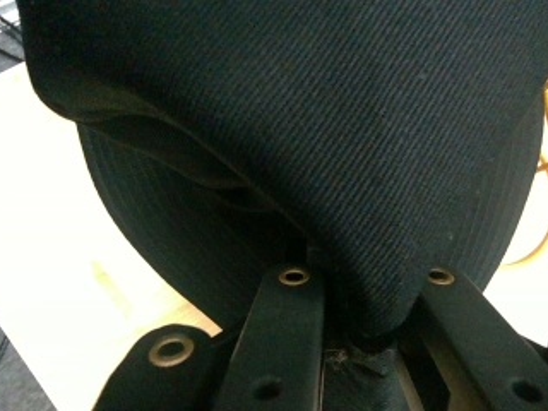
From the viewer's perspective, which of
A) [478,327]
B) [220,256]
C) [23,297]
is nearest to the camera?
[478,327]

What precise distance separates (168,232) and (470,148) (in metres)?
0.112

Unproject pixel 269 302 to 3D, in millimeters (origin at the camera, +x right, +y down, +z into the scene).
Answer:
(-1, 19, 71)

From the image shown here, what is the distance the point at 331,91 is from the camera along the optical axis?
0.204ft

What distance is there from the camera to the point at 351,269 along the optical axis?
6.8cm

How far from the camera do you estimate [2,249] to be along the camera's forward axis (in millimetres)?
330

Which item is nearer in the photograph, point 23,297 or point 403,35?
point 403,35

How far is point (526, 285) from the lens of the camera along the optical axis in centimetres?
34.0

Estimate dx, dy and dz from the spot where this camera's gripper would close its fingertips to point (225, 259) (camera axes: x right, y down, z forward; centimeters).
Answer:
(-3.9, 1.4, 3.1)

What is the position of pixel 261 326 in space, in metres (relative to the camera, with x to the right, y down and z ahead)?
(-0.002, 0.021, 0.065)

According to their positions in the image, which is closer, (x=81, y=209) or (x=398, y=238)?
(x=398, y=238)

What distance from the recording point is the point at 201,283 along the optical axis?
0.474 feet

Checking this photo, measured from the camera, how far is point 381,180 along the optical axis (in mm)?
63

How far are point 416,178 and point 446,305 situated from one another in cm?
2.5

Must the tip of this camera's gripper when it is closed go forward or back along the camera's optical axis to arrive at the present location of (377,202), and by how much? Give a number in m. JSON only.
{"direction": "back", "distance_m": 0.048}

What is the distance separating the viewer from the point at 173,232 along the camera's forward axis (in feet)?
0.474

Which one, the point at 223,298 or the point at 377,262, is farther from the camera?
the point at 223,298

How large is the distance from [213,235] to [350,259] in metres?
0.084

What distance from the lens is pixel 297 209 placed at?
0.067 m

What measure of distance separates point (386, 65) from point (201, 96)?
1.26 inches

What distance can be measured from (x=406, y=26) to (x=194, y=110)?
39mm

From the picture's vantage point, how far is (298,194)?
66 mm

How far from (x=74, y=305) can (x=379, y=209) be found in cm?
32.5

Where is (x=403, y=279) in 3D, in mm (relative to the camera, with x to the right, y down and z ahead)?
(24, 14, 67)

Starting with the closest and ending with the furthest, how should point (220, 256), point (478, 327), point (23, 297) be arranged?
point (478, 327) < point (220, 256) < point (23, 297)

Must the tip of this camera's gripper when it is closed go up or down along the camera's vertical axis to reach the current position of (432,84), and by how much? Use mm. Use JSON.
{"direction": "up", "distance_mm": 27}

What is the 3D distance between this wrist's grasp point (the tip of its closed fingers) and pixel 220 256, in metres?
0.053
